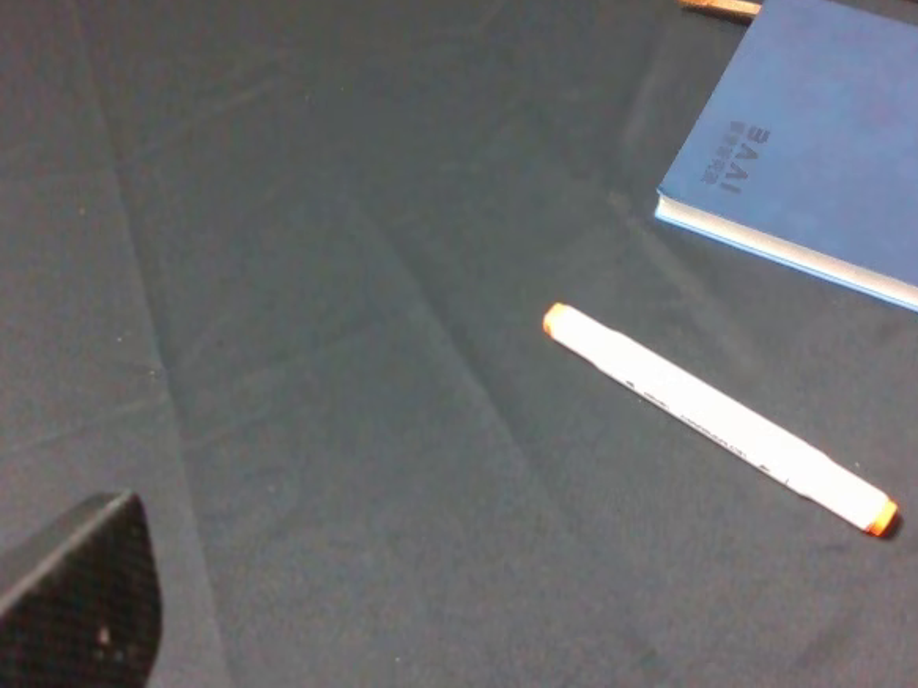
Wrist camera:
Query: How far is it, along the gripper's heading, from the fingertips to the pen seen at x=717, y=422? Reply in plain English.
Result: Something like 23.0 centimetres.
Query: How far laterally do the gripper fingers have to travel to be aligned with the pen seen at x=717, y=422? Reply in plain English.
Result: 7.9 centimetres to the right.
